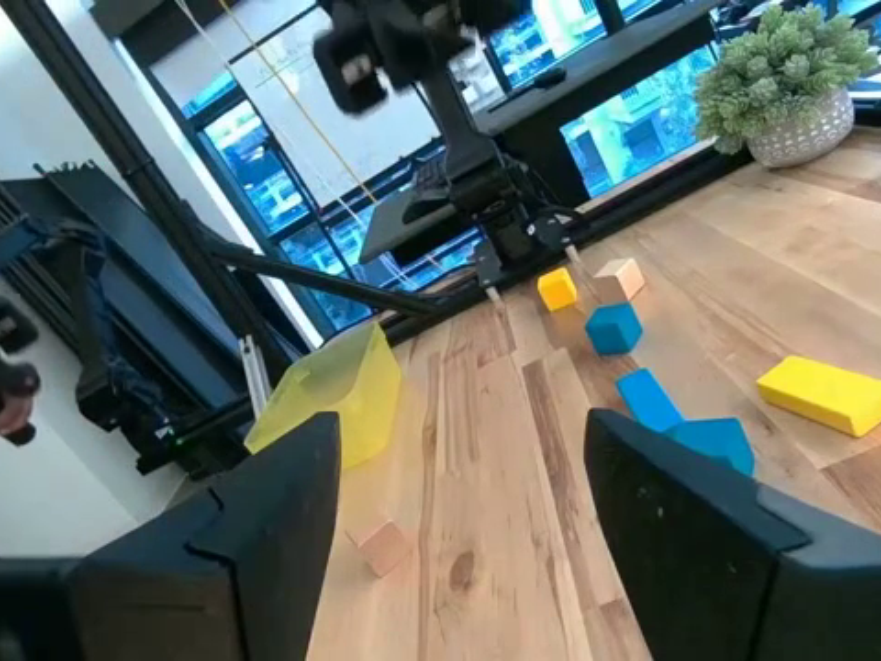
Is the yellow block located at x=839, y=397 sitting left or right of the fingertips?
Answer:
right
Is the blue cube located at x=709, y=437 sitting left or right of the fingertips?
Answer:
right
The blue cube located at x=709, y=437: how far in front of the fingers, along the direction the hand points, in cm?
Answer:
roughly 17.5 centimeters
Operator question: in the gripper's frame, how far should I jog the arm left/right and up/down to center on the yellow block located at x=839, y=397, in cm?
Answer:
right: 20.7 centimeters and down: 8.1 centimeters
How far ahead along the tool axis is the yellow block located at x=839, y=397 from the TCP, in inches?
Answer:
roughly 6.9 inches
